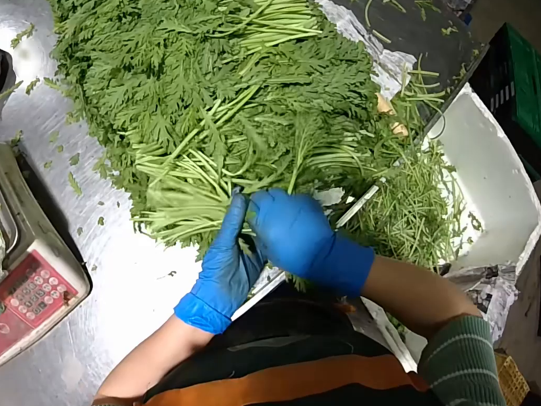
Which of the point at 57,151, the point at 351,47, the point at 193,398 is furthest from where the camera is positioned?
the point at 57,151

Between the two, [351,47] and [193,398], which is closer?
[193,398]

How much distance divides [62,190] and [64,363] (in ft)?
1.017

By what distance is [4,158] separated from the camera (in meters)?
0.404

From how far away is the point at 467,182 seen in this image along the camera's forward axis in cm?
90.5

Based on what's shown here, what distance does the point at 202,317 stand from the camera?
324mm

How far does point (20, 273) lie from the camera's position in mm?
363

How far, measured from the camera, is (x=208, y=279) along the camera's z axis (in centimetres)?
33.2

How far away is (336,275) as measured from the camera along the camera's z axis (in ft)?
1.048

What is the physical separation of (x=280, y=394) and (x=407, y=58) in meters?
0.602

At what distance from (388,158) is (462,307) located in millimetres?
275

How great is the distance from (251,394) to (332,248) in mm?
165

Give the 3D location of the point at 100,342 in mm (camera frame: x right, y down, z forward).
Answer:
(-261, 225, 424)

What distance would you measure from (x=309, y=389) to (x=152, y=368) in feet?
0.634

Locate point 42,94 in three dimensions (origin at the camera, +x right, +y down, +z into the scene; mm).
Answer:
(-433, -235, 494)

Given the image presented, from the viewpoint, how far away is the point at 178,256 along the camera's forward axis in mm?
462

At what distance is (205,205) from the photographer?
0.347 meters

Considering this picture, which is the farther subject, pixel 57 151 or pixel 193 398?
pixel 57 151

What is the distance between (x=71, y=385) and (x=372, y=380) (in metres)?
0.488

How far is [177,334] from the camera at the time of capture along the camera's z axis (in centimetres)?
32.4

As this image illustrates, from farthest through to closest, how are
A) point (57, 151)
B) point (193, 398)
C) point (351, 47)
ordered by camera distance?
point (57, 151)
point (351, 47)
point (193, 398)

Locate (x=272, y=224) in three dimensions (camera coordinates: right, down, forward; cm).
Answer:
(0.2, 2.1, 32.8)
